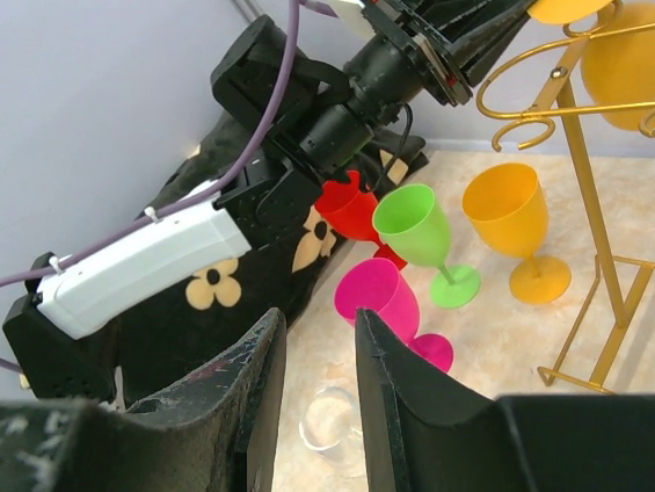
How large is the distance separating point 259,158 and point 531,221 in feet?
0.926

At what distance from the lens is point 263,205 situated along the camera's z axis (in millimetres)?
370

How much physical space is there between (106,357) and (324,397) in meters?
0.208

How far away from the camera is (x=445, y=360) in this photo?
57.3 centimetres

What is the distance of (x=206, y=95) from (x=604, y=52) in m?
0.730

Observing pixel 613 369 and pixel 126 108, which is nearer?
pixel 613 369

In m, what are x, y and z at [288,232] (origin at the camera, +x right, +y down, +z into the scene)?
(-0.034, -0.011, 0.390)

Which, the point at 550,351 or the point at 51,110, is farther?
the point at 51,110

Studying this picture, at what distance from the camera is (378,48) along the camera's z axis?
33.8 cm

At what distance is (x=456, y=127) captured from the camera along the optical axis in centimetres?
81.8

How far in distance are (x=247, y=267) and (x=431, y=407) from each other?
0.668 metres

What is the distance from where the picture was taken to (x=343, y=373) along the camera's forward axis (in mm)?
656

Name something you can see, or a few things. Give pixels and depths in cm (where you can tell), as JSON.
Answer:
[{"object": "bowl", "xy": [647, 59], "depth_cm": 28.1}, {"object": "green glass", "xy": [422, 228]}]

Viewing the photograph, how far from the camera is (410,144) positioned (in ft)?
2.771

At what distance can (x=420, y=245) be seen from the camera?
538mm

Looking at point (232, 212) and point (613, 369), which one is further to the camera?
point (613, 369)

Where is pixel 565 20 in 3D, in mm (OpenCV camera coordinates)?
(152, -144, 288)

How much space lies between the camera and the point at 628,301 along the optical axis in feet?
1.465
